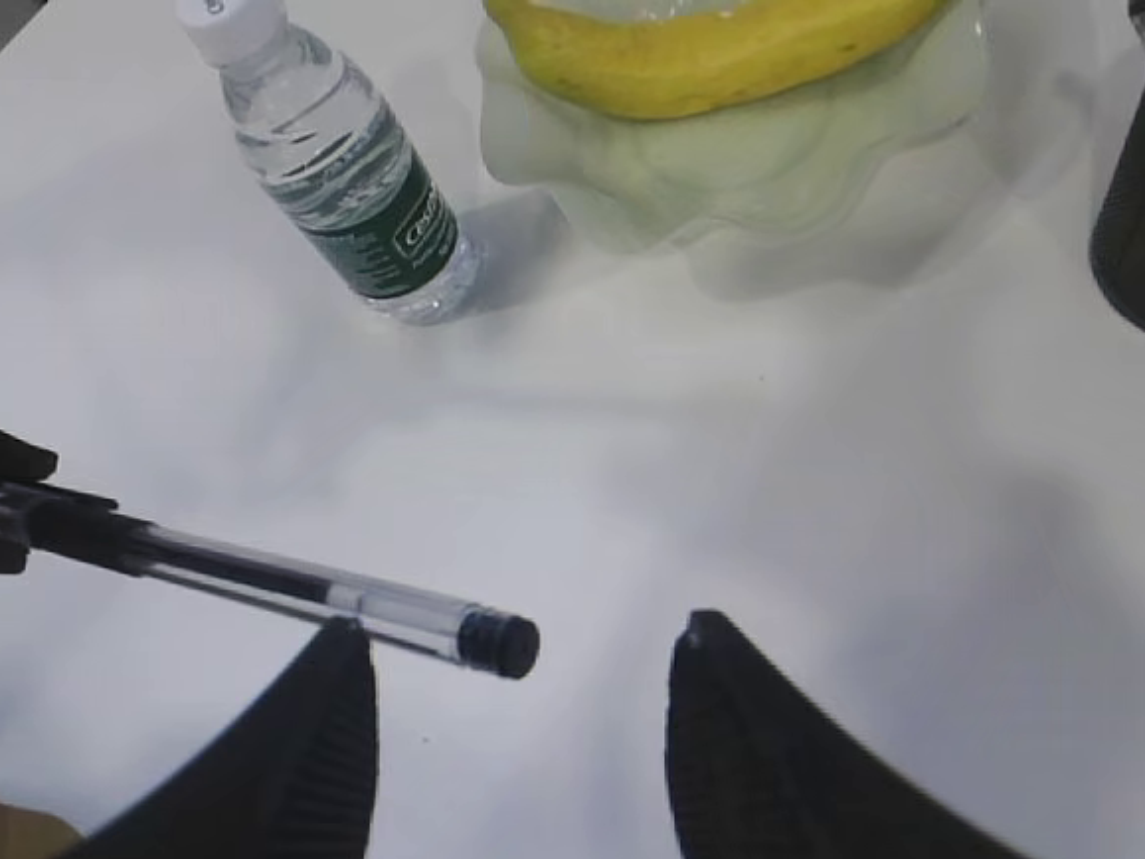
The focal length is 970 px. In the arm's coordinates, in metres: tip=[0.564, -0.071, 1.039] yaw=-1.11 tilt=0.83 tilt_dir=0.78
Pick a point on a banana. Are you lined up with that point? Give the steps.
Banana: pixel (693, 64)
Spot straight below the gripper: (541, 651)
Error right in the image ≈ 0.008 m
Error up in the image ≈ 0.286 m
Image right, in the arm's axes = (cos(yaw), sin(yaw)) = (cos(-1.11), sin(-1.11)) = (0.445, -0.896)
Image up, in the arm's axes = (-sin(yaw), cos(yaw)) = (0.896, 0.445)
Move = error right · image right + error up · image up = 0.008 · (0.445, -0.896) + 0.286 · (0.896, 0.445) = (0.260, 0.120) m
Goal = tip + move = (0.564, -0.071) + (0.260, 0.120) = (0.824, 0.049) m
Length of the move = √(0.260² + 0.120²) = 0.286 m
Lined up (within 0.02 m)? 0.286 ≥ 0.02, so no
